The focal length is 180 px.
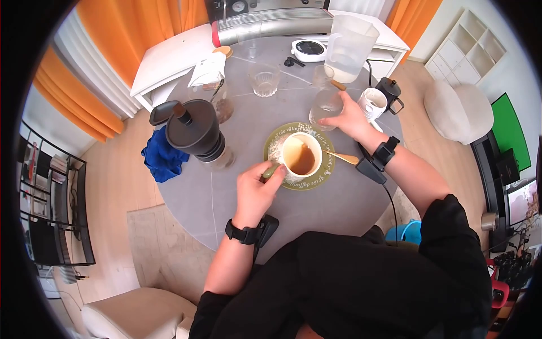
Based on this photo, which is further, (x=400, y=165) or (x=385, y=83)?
(x=385, y=83)

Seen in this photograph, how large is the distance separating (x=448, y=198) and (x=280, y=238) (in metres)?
0.362

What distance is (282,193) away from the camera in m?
0.399

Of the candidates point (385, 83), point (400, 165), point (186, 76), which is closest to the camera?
point (400, 165)

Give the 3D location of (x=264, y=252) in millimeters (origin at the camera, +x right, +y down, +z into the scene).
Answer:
(-44, 171, 351)

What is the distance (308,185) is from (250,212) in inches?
5.74

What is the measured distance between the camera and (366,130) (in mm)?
317

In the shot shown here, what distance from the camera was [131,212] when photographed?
0.915m

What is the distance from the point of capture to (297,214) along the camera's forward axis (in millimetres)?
380

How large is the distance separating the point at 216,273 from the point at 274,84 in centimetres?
49.2

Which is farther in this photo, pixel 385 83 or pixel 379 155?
pixel 385 83

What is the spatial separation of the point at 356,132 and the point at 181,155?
41.8cm

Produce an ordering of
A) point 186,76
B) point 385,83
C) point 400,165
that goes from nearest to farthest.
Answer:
point 400,165 < point 385,83 < point 186,76

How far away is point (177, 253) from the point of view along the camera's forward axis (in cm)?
84.9

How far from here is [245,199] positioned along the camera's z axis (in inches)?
11.15

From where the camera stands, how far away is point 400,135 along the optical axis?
0.447m

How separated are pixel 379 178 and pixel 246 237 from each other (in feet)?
0.938

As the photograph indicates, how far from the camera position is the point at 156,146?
0.335 metres

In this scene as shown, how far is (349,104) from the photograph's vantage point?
339 mm

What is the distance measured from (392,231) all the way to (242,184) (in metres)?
0.981

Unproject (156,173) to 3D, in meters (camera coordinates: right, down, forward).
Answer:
(-0.332, -0.002, 0.363)

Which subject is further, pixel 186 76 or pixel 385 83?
pixel 186 76

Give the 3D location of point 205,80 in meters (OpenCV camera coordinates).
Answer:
(-0.248, -0.290, 0.447)
